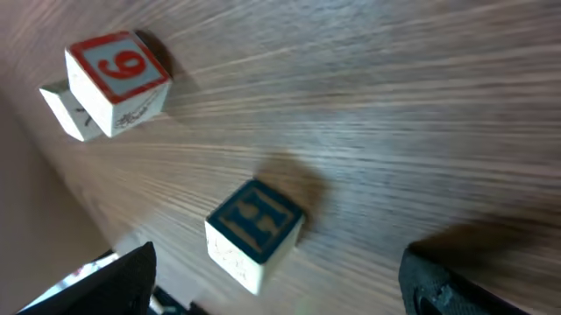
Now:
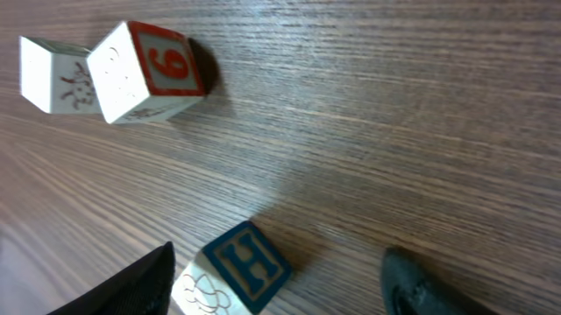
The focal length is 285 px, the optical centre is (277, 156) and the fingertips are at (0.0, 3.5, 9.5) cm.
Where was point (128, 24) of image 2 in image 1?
[70, 49]
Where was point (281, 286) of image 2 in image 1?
[289, 232]
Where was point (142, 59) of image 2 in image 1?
[94, 75]
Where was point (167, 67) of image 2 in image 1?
[121, 70]
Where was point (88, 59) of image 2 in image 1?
[71, 90]
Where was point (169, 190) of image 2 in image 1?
[193, 169]
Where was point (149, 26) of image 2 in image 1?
[88, 41]
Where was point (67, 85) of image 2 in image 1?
[84, 113]
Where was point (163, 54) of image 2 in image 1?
[113, 60]
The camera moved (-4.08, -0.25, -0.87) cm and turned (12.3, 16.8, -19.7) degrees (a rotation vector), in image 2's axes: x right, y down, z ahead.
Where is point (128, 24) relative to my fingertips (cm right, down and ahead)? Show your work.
Match in image 1: (70, 49)
Lens distortion: small
Without the rotation = (70, 49) rotated by (-12.3, -16.8, 19.7) degrees = (-10, 5)
Parallax in x = -10 - 128 = -138 px
Pixels from centre = -10 - 277 = -287 px
Depth = (focal length · move right - pixels from centre · move ahead) / parallax = (285 · (-4.08) - (-287) · (-0.87)) / (-138) = (-1162.8 - 249.69) / (-138) = -1412.49 / (-138) = 10.2 cm
Right of the camera = (x - centre x) · depth / focal length = (128 - 277) · 10.2 / 285 = -5.3 cm
Down from the camera = (y - centre y) · depth / focal length = (24 - 156) · 10.2 / 285 = -4.7 cm
From the fingertips = (right, down, depth) - fingertips = (-5.3, -4.7, 10.2) - (0.0, 3.5, 9.5) = (-5.3, -8.2, 0.7) cm
Is that point where the fingertips would close? no
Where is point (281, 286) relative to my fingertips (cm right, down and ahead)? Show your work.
Match in image 1: (289, 232)
Lens distortion: small
Without the rotation = (289, 232) rotated by (-12.3, -16.8, 19.7) degrees = (160, 291)
Parallax in x = 160 - 281 = -121 px
Pixels from centre = 160 - 277 = -117 px
Depth = (focal length · move right - pixels from centre · move ahead) / parallax = (285 · (-4.08) - (-117) · (-0.87)) / (-121) = (-1162.8 - 101.79) / (-121) = -1264.59 / (-121) = 10.5 cm
Right of the camera = (x - centre x) · depth / focal length = (281 - 277) · 10.5 / 285 = 0.1 cm
Down from the camera = (y - centre y) · depth / focal length = (286 - 156) · 10.5 / 285 = 4.8 cm
From the fingertips = (right, down, depth) - fingertips = (0.1, 4.8, 10.5) - (0.0, 3.5, 9.5) = (0.1, 1.3, 1.0) cm
Is that point where the fingertips would close? maybe
